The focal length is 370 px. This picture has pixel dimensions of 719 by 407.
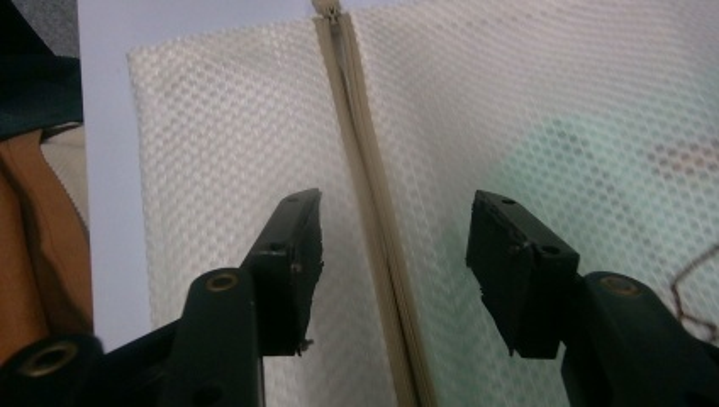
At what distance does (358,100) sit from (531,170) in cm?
7.0

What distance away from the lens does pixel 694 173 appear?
0.137 m

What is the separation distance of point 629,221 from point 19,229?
270 mm

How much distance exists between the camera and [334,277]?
0.118m

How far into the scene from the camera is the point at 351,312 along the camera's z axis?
0.117 m

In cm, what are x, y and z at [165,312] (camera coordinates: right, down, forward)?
(-6.7, 3.8, 12.8)

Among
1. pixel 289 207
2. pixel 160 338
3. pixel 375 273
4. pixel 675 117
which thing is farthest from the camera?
pixel 675 117

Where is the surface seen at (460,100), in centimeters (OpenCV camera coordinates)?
(4.2, -4.2, 15.3)

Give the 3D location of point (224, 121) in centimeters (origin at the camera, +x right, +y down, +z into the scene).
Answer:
(-5.2, -3.1, 14.1)

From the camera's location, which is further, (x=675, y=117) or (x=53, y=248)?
(x=53, y=248)

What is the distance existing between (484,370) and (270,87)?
0.407 feet

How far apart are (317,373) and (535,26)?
165 millimetres

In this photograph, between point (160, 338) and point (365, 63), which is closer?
point (160, 338)

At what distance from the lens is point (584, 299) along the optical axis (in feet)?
0.215

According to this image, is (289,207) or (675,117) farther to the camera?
(675,117)

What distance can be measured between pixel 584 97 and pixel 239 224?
0.144m

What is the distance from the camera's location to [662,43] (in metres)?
0.156

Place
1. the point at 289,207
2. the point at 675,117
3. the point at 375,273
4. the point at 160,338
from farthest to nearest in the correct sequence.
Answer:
the point at 675,117, the point at 375,273, the point at 289,207, the point at 160,338

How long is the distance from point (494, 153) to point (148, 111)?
13.5cm

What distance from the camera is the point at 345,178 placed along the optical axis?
126 mm

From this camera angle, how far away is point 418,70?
0.155m

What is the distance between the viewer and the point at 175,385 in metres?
0.048

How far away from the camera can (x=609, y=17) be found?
6.24 inches
